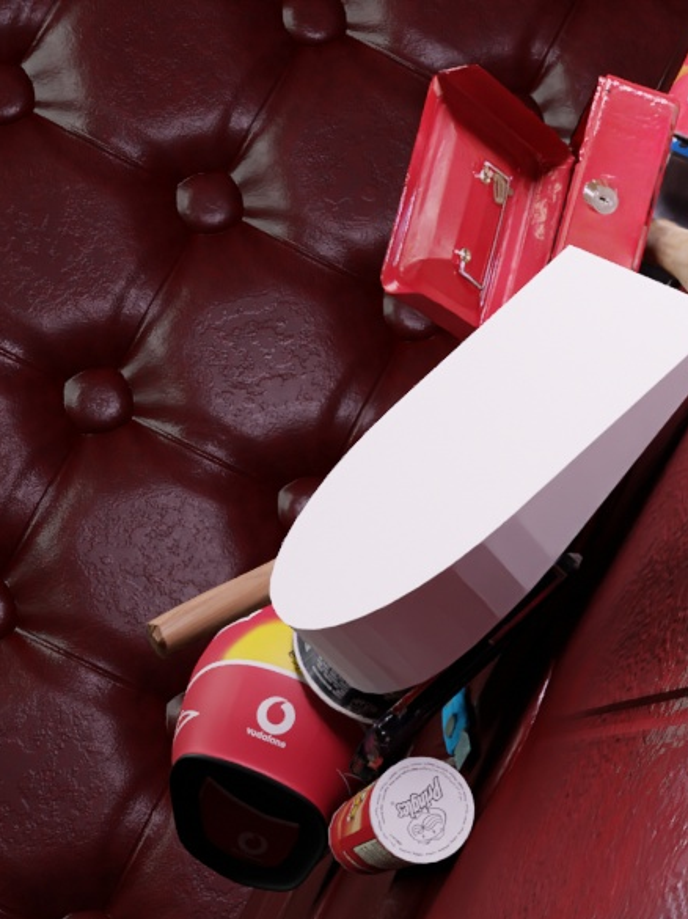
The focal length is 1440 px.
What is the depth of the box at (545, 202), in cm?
91.0
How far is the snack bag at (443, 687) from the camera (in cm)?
77.3
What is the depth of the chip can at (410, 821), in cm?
81.0
